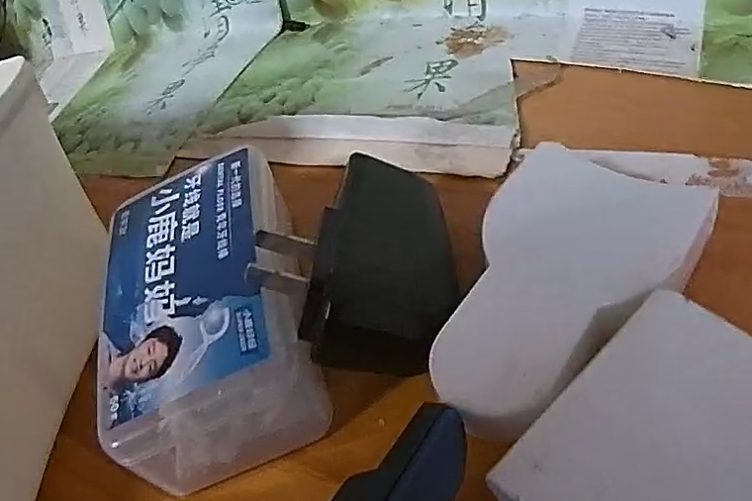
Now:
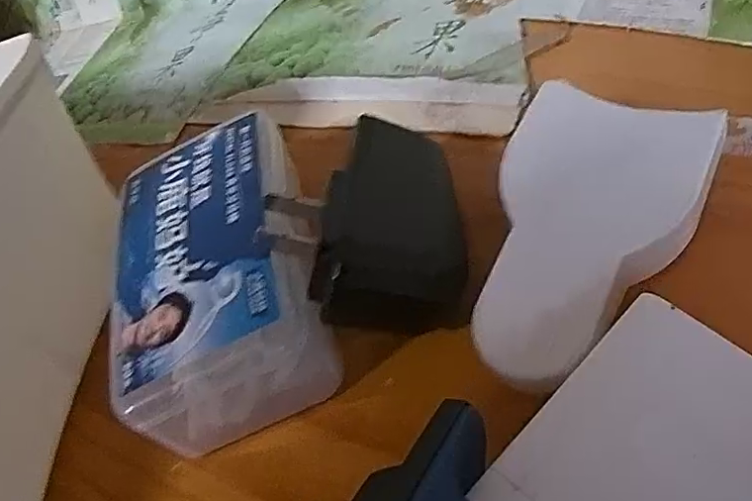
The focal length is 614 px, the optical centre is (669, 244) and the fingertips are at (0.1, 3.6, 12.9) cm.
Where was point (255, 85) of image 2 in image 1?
[246, 121]
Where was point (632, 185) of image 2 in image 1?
[617, 233]
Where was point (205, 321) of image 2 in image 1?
[194, 356]
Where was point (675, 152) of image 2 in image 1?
[667, 197]
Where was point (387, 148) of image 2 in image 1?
[378, 186]
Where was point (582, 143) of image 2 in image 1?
[568, 194]
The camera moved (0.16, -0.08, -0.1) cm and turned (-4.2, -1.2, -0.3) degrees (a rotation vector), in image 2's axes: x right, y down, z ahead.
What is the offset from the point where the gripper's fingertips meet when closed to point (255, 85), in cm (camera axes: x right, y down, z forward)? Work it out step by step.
Match in image 1: (246, 121)
Lens distortion: too large to triangulate
Estimated depth ≈ 20.2 cm
Right of the camera ≈ -16.8 cm
Down from the camera ≈ -6.5 cm
Offset = (right, down, depth) - fingertips = (-16.8, -6.5, 20.2) - (0.1, 3.6, 12.9) = (-16.9, -10.1, 7.3) cm
Would the fingertips close on that exact spot? no
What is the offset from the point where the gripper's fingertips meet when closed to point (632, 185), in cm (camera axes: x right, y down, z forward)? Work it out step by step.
Match in image 1: (617, 233)
Lens distortion: small
With the camera's turn undone = (617, 233) rotated by (4.2, 1.2, 0.3) degrees = (630, 188)
Parallax in y = 188 - 185 = 3 px, too small to triangulate
Estimated depth ≈ 15.1 cm
Right of the camera = (x - centre x) × depth / focal length = (632 - 669) × 15.1 / 614 = -0.9 cm
Down from the camera = (y - centre y) × depth / focal length = (185 - 244) × 15.1 / 614 = -1.5 cm
Offset = (right, down, depth) - fingertips = (-0.9, -1.5, 15.1) - (0.1, 3.6, 12.9) = (-1.0, -5.1, 2.2) cm
Would the fingertips close on that exact spot? no
